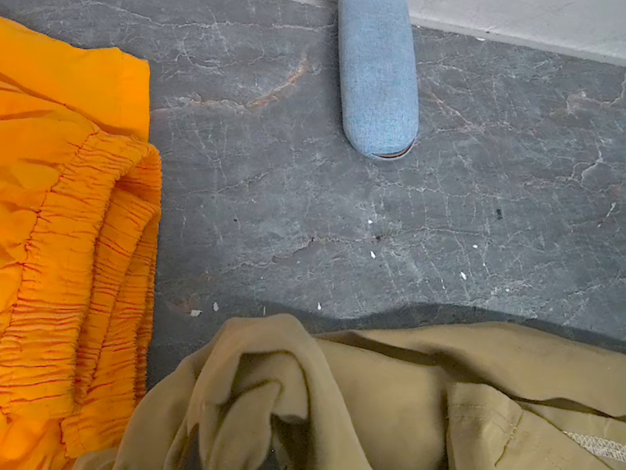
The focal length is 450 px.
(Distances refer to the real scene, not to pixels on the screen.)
point (x=127, y=354) → point (x=234, y=96) length	204 mm.
farthest of point (x=127, y=354) and point (x=536, y=214)	Point (x=536, y=214).
foreground pick, point (x=586, y=221) vs point (x=234, y=96)	Point (x=234, y=96).
point (x=173, y=293) observed depth	294 mm.
